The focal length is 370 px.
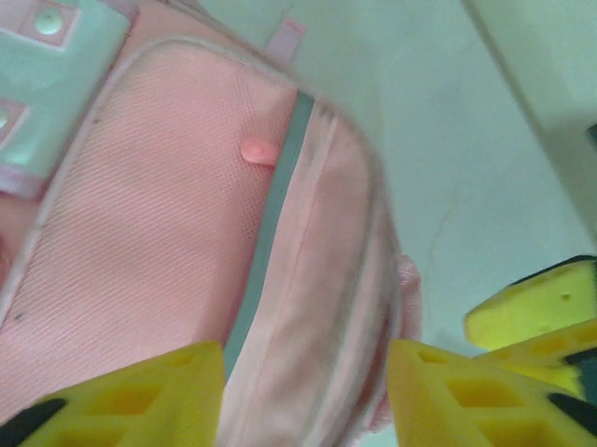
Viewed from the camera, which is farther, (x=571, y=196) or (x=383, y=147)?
(x=571, y=196)

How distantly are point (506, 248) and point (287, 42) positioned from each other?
13.37 inches

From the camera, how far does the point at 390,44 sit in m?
0.438

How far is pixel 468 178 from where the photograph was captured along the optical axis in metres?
0.433

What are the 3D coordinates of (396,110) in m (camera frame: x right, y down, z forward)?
(0.111, -0.128, 0.414)

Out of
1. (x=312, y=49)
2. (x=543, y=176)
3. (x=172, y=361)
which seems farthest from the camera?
(x=543, y=176)

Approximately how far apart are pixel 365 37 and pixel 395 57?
0.145 feet

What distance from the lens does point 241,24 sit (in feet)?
1.183

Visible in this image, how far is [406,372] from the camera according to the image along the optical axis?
7.8 centimetres

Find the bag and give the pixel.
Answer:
(169,234)

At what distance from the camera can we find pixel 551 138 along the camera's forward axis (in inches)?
21.55

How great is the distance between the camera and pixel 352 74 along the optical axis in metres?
0.402

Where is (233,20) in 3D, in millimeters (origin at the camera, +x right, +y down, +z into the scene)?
(-64, -200, 359)

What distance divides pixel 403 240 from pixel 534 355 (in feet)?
0.840

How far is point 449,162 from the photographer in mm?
426

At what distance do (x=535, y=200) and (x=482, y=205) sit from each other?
0.100 m

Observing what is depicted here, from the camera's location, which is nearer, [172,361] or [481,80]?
[172,361]

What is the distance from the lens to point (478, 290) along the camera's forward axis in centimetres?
39.8
